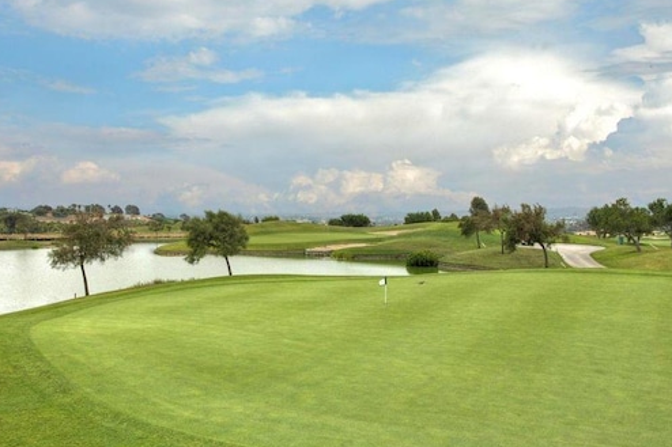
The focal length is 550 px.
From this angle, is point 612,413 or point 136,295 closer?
point 612,413

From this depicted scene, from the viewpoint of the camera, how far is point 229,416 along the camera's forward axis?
854 cm

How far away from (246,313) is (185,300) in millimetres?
4596

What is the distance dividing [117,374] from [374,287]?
44.8ft

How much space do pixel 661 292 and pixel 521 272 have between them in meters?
7.33

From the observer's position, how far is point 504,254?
2603 inches

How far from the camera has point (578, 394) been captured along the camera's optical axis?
10057mm

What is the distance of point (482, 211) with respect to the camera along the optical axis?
80632mm

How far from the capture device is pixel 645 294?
19149 mm

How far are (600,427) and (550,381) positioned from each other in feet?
7.00

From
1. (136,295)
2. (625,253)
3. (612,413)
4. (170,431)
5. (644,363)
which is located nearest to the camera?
(170,431)

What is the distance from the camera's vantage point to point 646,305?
56.9ft

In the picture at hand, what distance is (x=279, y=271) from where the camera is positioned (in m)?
64.6

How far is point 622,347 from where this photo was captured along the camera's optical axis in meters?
13.0

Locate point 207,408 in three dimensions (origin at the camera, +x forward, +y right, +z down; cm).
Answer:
(888, -209, 300)

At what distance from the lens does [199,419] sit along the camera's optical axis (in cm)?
835

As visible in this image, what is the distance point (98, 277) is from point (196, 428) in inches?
2254

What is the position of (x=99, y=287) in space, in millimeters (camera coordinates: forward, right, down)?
(51166, -22346, 6069)

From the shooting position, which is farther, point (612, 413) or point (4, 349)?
point (4, 349)

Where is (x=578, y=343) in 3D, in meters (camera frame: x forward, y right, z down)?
(13.40, 5.69, 2.82)

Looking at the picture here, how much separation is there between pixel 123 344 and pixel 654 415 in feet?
35.6

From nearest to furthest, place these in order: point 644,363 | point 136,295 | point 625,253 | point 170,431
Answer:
point 170,431 → point 644,363 → point 136,295 → point 625,253

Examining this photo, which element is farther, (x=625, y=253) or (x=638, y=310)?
(x=625, y=253)
